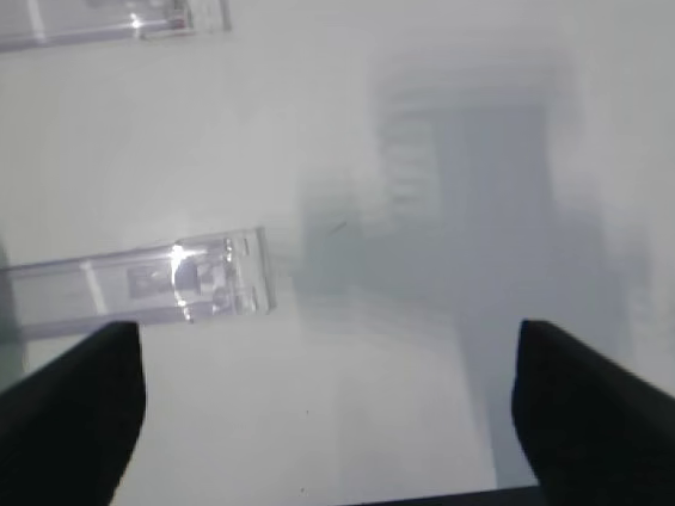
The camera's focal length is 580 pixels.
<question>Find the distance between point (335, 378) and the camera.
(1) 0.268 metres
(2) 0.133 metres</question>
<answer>(1)</answer>
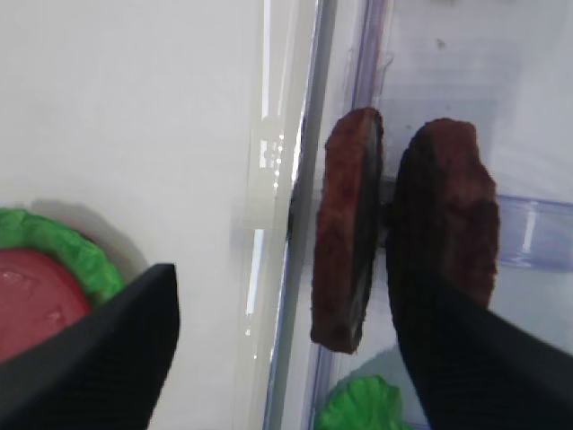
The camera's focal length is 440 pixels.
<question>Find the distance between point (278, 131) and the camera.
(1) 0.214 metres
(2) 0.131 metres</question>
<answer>(1)</answer>
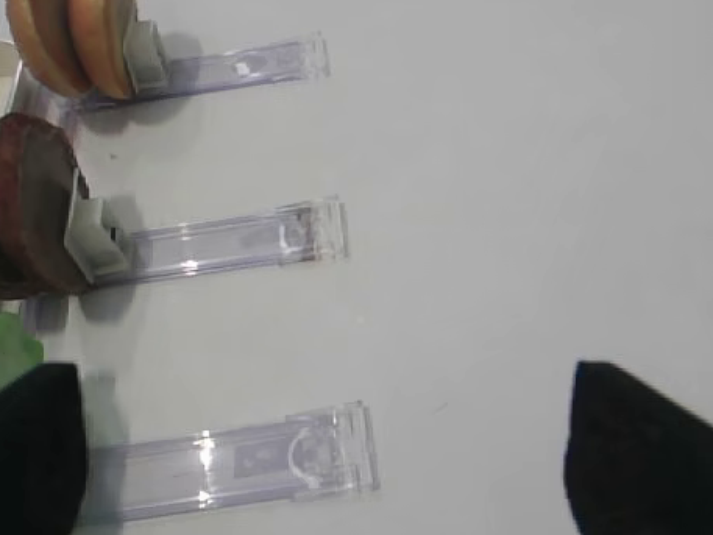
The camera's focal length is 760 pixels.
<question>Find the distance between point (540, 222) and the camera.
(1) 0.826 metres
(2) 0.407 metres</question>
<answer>(2)</answer>
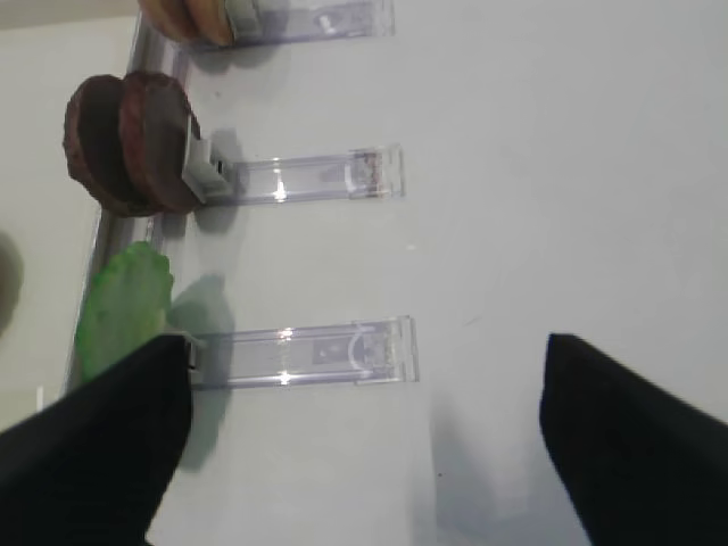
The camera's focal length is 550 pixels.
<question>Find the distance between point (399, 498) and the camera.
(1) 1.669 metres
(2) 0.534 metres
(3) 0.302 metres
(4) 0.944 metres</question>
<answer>(3)</answer>
